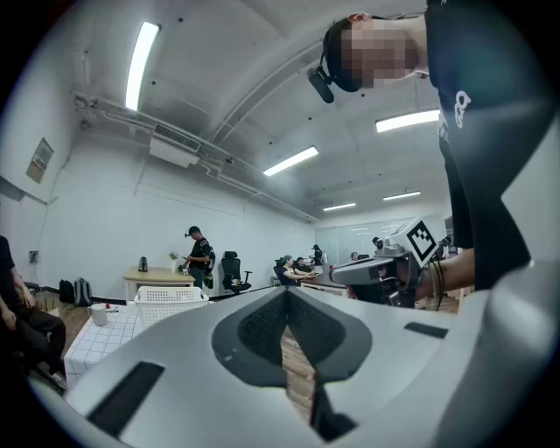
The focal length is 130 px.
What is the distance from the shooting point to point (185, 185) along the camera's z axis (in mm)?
2507

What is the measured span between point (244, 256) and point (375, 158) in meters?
4.563

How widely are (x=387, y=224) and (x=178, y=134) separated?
20.966 feet

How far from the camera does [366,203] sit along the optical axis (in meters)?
4.898

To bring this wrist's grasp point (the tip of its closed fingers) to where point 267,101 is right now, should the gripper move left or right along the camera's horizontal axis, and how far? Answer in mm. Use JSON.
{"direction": "left", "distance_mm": 266}

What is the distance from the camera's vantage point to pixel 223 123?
1869 millimetres

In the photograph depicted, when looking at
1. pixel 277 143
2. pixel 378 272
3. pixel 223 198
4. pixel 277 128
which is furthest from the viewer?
pixel 223 198

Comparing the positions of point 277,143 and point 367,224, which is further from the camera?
point 367,224

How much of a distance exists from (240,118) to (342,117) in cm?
195.2

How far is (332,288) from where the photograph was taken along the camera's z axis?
5.764 feet

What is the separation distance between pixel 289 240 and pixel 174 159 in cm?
432.7

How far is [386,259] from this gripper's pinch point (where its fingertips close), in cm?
18.7

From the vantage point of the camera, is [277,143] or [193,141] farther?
[277,143]

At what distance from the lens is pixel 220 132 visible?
7.556 feet

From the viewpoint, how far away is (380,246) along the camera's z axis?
0.230 meters

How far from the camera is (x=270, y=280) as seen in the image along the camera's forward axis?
4112mm

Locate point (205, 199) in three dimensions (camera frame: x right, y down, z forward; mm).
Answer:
(-1827, -550, 2862)

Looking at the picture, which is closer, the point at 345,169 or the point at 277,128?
the point at 277,128

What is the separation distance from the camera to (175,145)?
179.0cm

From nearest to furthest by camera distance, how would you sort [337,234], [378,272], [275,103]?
[378,272] → [275,103] → [337,234]

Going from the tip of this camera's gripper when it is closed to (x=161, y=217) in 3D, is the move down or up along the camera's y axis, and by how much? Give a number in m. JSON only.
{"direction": "up", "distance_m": 0.165}

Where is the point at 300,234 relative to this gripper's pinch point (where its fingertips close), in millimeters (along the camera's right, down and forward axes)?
(798, 431, 5644)

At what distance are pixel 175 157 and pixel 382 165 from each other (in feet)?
17.297

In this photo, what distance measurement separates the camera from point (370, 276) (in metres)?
0.173

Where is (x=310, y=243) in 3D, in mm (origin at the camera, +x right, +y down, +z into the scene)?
(1352, 999, 6272)

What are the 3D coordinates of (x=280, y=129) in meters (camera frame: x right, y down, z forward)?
(-0.037, -1.964, 2.451)

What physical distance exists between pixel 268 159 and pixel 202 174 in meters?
1.756
